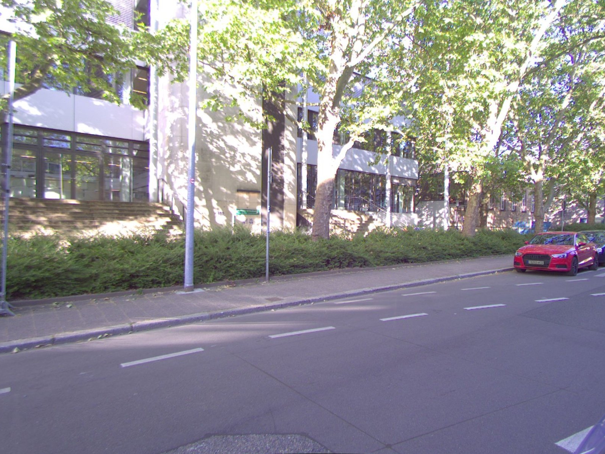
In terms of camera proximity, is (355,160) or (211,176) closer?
(211,176)

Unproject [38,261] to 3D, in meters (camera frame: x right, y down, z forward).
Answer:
(-4.77, 0.61, 7.01)

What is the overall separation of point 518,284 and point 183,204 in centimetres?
1321

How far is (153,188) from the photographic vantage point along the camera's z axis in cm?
1651

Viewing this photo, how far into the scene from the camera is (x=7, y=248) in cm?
715

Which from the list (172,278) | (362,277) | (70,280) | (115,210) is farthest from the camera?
(115,210)

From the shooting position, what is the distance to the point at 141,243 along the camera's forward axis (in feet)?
30.6

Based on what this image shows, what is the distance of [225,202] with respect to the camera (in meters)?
17.5

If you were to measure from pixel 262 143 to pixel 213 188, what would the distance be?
3.45 meters

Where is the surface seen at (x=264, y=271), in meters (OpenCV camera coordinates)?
(-0.97, 1.08, 9.56)

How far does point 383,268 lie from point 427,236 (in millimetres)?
4093

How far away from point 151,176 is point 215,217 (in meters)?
3.18

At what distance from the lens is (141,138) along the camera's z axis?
781 inches

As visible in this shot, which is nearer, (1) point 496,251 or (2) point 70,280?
(2) point 70,280

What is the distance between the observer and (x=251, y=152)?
719 inches

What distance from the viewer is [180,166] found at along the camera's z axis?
16727 mm

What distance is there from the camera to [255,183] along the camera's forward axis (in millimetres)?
18399

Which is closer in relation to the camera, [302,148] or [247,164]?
[247,164]

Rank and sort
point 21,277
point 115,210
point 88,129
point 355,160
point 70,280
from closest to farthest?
point 21,277 → point 70,280 → point 115,210 → point 88,129 → point 355,160

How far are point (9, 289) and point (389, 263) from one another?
9754 millimetres

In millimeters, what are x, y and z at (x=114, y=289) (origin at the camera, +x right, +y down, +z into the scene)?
(-3653, 1167, 7498)

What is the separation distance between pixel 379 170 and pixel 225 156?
55.4 ft

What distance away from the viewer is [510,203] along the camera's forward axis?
51632mm
